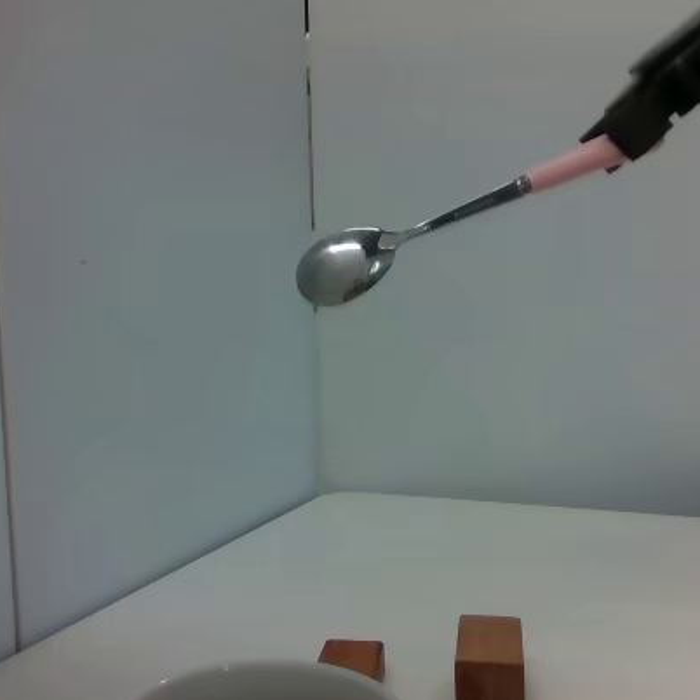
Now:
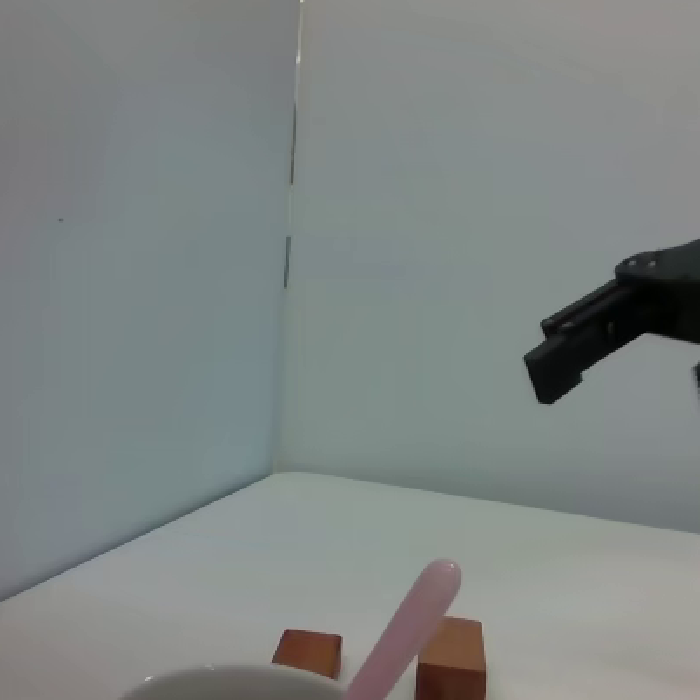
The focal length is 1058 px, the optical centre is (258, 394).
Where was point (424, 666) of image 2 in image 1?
[461, 662]
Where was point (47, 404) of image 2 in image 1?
[83, 441]
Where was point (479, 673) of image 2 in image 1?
[517, 665]
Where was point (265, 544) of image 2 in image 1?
[310, 562]
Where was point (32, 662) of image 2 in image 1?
[82, 689]
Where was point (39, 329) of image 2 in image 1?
[68, 369]
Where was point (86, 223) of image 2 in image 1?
[106, 264]
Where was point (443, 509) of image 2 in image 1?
[488, 516]
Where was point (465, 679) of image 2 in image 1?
[504, 674]
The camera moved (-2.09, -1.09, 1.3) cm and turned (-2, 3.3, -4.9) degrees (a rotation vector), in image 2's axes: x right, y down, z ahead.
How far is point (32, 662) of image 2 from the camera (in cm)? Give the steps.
Match in image 1: (82, 689)
Lens distortion: small
With the camera's turn undone = (82, 689) rotated by (2, -3.3, 4.9) degrees = (-3, 634)
Shift in x = -3 - 32 = -35 px
Pixels from centre = -3 - 258 = -261 px
Depth = (focal length * move right - pixels from centre * move ahead) / shift = (1058 * (-2.09) - (-261) * 1.3) / (-35) = (-2211.22 - (-339.3)) / (-35) = -1871.92 / (-35) = 53.5 cm
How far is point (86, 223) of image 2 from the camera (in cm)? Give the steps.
Match in image 1: (106, 264)
Lens distortion: small
With the camera's turn undone = (106, 264) rotated by (2, -3.3, 4.9) degrees = (56, 210)
Shift in x = 56 - 86 = -30 px
Pixels from centre = 56 - 258 = -202 px
Depth = (focal length * move right - pixels from centre * move ahead) / shift = (1058 * (-2.09) - (-202) * 1.3) / (-30) = (-2211.22 - (-262.6)) / (-30) = -1948.62 / (-30) = 65.0 cm
